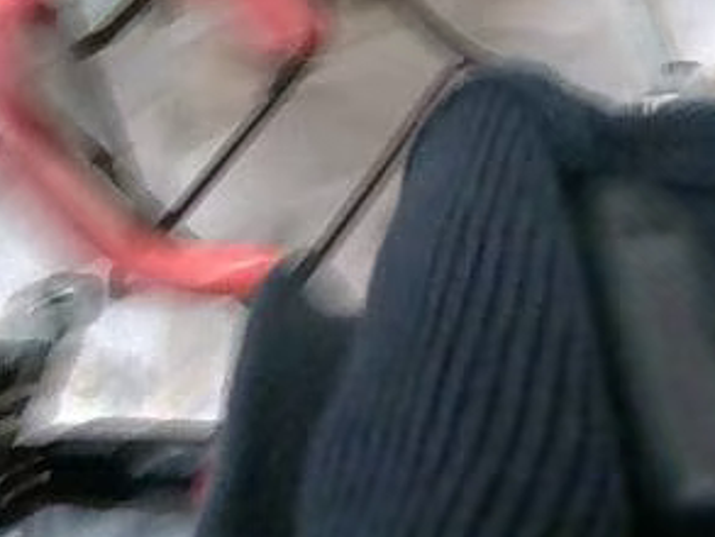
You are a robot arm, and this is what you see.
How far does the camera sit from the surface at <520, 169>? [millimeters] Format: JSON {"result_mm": 74}
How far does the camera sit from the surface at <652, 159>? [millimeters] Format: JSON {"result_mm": 89}
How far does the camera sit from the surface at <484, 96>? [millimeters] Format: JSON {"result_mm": 80}
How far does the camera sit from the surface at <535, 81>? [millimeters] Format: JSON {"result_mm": 81}
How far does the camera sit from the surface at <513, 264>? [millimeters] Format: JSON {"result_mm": 67}
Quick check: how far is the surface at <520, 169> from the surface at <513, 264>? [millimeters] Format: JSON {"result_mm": 10}
